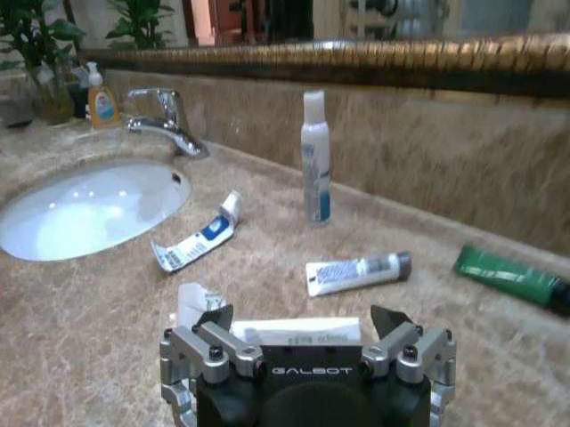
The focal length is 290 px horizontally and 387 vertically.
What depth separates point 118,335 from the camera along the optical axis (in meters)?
0.304

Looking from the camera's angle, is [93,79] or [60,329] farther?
[93,79]

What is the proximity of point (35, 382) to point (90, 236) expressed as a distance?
0.244m

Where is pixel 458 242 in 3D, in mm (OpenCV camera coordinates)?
(220, 23, 372)

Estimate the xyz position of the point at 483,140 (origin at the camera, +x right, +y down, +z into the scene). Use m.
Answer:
(0.240, -0.072, 0.353)

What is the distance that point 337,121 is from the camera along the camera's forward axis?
0.489m

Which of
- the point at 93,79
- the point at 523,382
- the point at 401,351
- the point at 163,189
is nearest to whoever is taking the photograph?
the point at 401,351

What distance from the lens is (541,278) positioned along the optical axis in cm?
28.1

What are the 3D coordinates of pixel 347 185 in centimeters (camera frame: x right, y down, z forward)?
(10.6, -4.4, 50.9)

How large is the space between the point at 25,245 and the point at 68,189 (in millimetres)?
210

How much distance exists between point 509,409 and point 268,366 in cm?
20.5

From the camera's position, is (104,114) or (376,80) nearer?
(376,80)

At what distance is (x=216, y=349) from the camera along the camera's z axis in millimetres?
127

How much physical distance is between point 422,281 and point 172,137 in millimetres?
594

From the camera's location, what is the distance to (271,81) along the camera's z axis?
56.9 cm

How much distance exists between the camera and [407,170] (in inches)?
16.85

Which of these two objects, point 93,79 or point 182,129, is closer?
point 182,129

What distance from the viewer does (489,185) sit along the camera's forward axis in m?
0.361

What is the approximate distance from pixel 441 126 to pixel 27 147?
3.720 feet

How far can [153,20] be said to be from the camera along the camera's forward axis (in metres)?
1.238

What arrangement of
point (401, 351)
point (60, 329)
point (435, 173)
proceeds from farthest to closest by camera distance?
point (435, 173) > point (60, 329) > point (401, 351)

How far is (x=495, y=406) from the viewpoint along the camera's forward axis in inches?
8.61

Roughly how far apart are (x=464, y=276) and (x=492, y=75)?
0.574 feet
